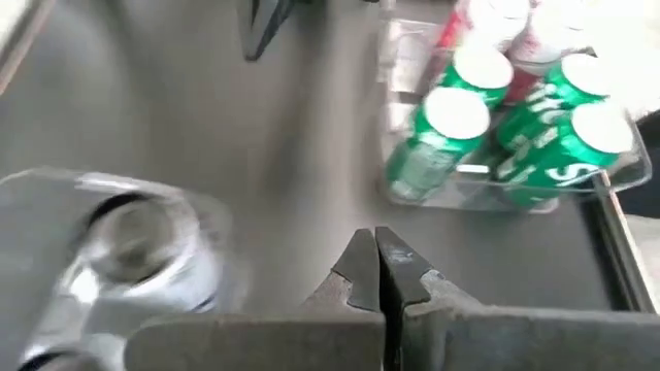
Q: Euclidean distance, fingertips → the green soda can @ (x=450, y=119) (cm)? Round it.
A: about 22 centimetres
